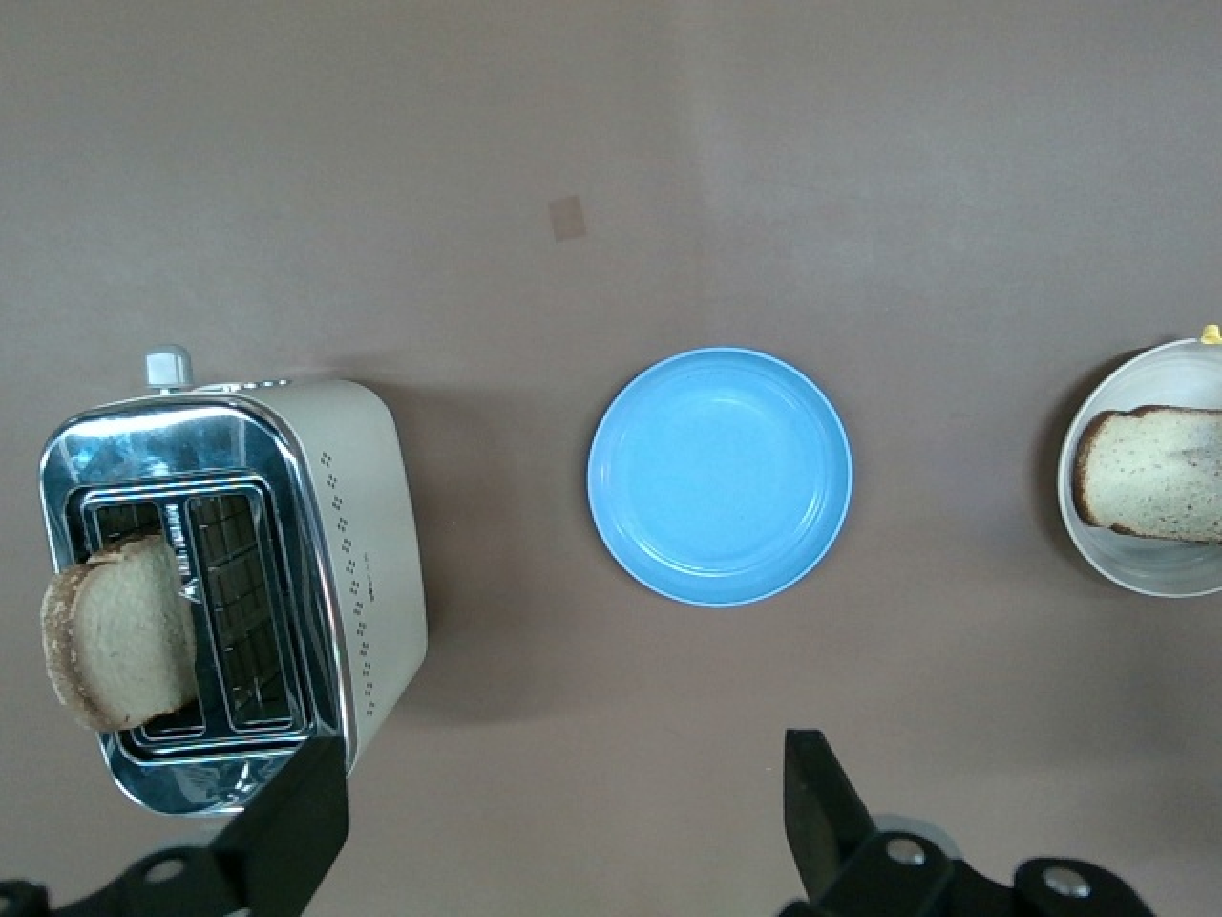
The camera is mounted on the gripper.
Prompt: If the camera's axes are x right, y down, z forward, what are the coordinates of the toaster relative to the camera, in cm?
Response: (-18.8, 0.9, 39.9)

